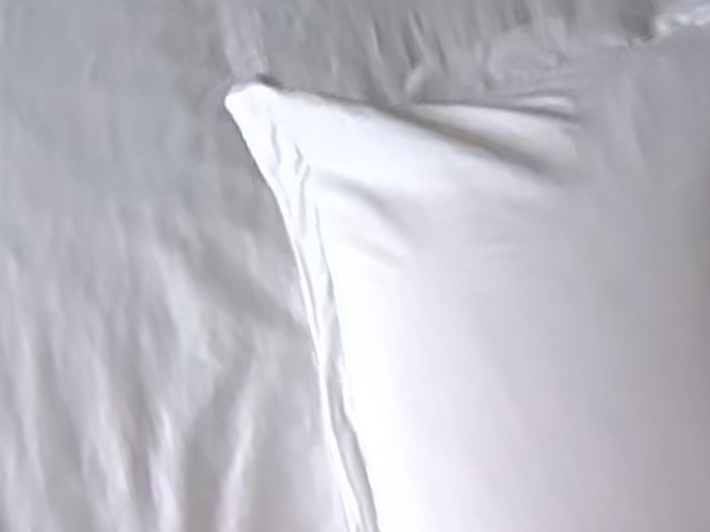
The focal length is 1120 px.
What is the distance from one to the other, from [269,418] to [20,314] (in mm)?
218

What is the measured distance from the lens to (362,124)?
2.647 feet

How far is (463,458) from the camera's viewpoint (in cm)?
67.0

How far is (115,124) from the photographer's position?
979 millimetres

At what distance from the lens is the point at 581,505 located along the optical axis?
61.2cm

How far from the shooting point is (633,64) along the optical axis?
745 mm

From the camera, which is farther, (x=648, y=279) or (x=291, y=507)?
(x=291, y=507)

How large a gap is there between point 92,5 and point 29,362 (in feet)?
1.109

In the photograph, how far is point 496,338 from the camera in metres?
0.683

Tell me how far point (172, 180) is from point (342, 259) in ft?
0.713

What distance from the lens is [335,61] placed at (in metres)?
1.001

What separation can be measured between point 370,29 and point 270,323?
29.8cm

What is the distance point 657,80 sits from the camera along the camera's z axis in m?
0.721

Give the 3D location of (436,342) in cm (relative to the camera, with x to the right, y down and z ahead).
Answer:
(5.3, 4.9, 71.1)

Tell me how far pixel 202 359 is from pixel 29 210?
7.81 inches

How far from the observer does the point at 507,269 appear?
2.283 ft

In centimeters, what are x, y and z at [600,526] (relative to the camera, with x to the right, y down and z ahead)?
(13.6, 14.5, 60.3)

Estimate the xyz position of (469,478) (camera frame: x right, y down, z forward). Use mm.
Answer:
(69, 127, 661)

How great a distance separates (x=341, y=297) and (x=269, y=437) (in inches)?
5.23
